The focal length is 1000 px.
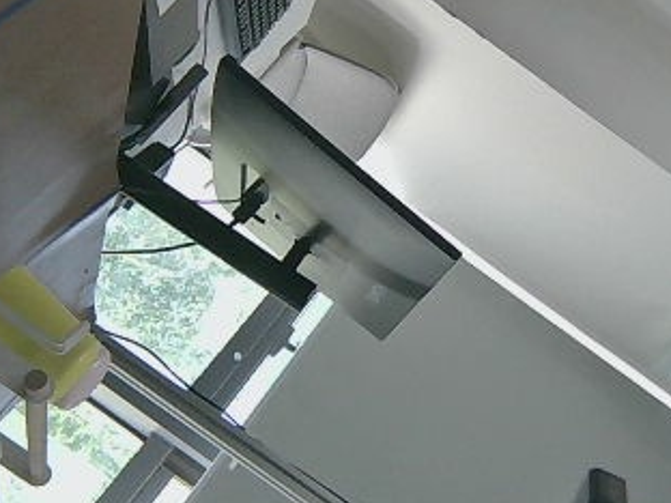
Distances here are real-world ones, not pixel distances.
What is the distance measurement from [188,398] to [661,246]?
1516 millimetres

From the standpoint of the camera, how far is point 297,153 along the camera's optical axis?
1.06 meters

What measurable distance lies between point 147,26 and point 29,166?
0.20 m

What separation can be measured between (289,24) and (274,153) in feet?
2.26

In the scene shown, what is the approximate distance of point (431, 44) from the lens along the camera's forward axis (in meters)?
2.44

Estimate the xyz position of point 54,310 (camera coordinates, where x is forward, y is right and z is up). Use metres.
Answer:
(0.739, -0.197, -0.041)

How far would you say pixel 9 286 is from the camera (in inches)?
28.48

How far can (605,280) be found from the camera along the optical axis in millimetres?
2702

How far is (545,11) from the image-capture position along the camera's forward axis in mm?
2393

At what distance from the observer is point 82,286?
1271 millimetres

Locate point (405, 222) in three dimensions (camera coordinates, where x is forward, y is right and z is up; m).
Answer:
(1.009, 0.071, 0.029)

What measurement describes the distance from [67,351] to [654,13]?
2.04 metres

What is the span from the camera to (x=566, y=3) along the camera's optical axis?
7.918 ft

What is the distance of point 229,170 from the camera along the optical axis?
4.133ft

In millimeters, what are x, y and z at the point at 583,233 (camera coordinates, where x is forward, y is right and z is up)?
(2619, 663, 48)

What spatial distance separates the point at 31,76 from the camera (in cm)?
77.4

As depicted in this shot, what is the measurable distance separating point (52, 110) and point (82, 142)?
0.10 m
